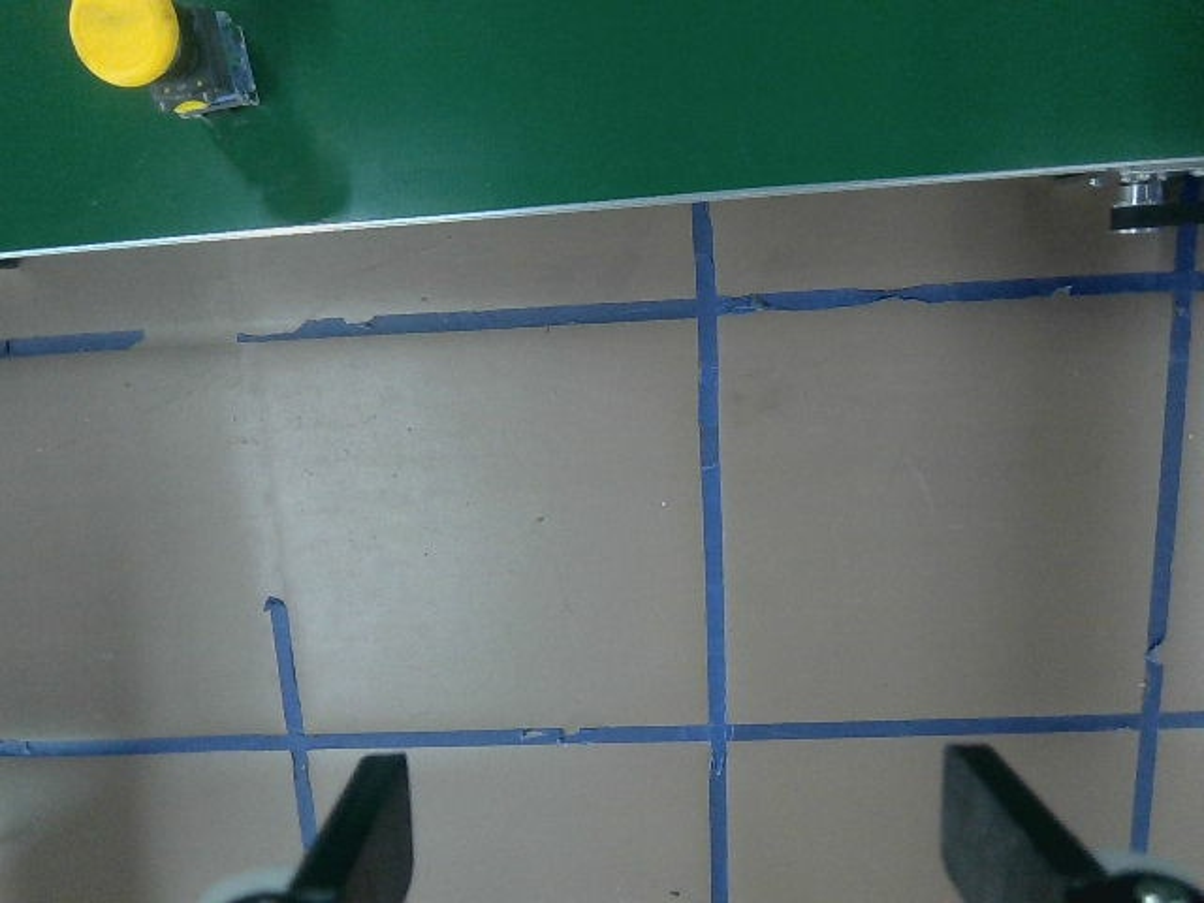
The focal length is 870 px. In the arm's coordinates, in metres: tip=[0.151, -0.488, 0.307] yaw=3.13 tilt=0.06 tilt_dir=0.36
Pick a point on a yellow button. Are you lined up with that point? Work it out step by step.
Yellow button: at (126, 38)
Going straight down, the gripper lands at: (664, 480)
Error right in the picture ≈ -0.199 m
Error up in the picture ≈ 0.193 m
Picture right, in the arm's axes = (cos(yaw), sin(yaw)) = (cos(3.13), sin(3.13)) = (-1.000, 0.012)
Picture up, in the arm's axes = (-sin(yaw), cos(yaw)) = (-0.012, -1.000)
Move = error right × picture right + error up × picture up = -0.199 × (-1.000, 0.012) + 0.193 × (-0.012, -1.000) = (0.197, -0.195) m
New position = tip + move = (0.151, -0.488) + (0.197, -0.195) = (0.348, -0.683) m
Distance to move = √(0.197² + (-0.195)²) = 0.277 m
Lined up (within 0.02 m)? 0.277 ≥ 0.02, so no
